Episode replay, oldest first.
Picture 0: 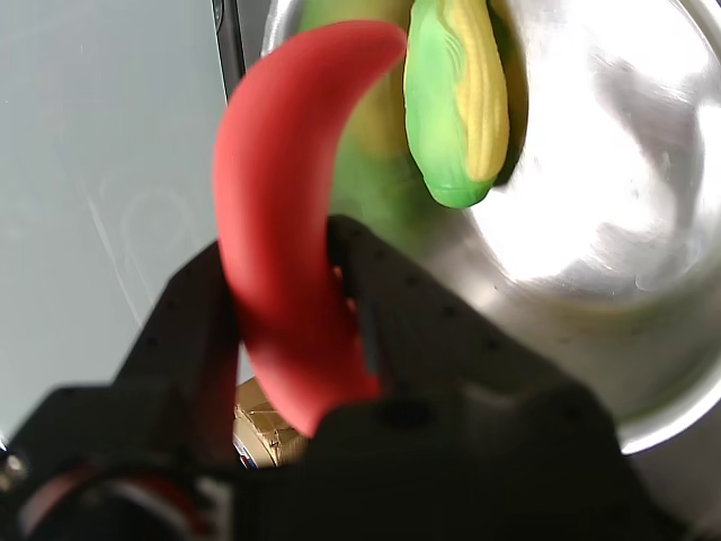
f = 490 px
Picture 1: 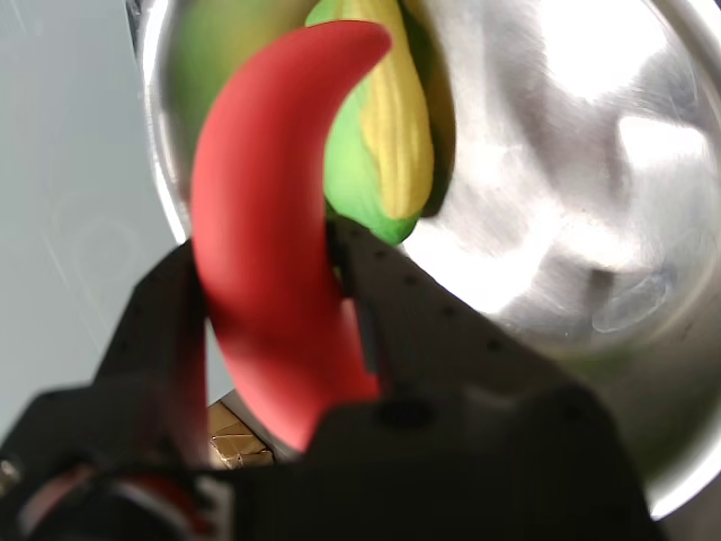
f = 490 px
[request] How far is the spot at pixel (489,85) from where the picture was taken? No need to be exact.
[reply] 172 mm.
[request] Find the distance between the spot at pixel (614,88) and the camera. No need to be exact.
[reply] 134 mm.
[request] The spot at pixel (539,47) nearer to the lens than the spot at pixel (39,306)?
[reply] Yes.
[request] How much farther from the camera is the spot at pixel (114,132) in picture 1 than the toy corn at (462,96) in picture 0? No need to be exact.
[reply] 159 mm.
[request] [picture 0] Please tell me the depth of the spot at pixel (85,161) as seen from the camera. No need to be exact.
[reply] 393 mm.
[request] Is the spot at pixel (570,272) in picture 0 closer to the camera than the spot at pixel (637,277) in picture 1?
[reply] No.
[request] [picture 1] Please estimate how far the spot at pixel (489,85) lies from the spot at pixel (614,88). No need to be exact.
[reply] 53 mm.
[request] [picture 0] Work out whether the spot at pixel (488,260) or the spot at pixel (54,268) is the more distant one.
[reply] The spot at pixel (54,268).
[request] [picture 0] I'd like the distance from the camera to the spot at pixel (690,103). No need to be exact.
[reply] 146 mm.
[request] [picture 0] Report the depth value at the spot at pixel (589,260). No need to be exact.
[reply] 223 mm.
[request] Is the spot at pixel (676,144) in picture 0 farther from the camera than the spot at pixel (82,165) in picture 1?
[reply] No.
